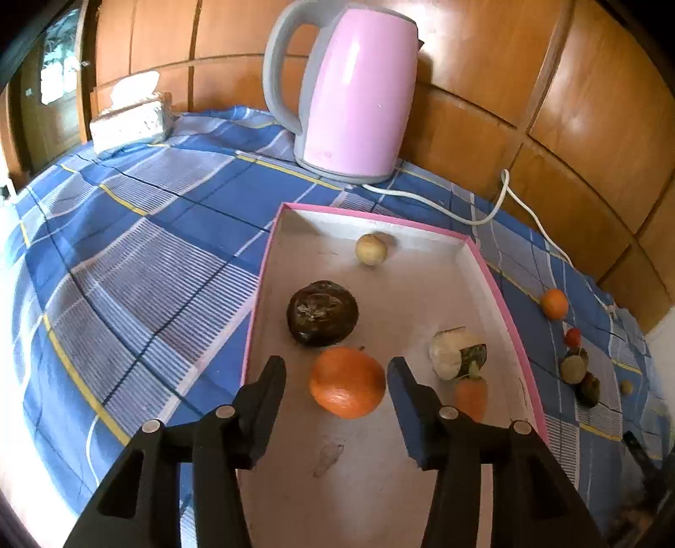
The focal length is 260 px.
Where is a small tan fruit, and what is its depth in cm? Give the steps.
Pixel: (371, 250)
Edge pixels: (358, 240), (383, 260)
Size in the image = sqrt((383 - 358)^2 + (260 - 240)^2) = 32 px
Physical size: about 2.6 cm
Distance from the camera = focal length * physical size / size in the image = 260 * 2.6 / 32 = 21.1 cm
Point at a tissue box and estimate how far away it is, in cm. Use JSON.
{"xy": [146, 120], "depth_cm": 31.0}
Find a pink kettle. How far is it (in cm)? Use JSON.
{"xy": [357, 90], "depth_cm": 22.2}
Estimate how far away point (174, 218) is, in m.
0.223
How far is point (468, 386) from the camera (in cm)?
13.5
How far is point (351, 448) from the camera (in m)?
0.126
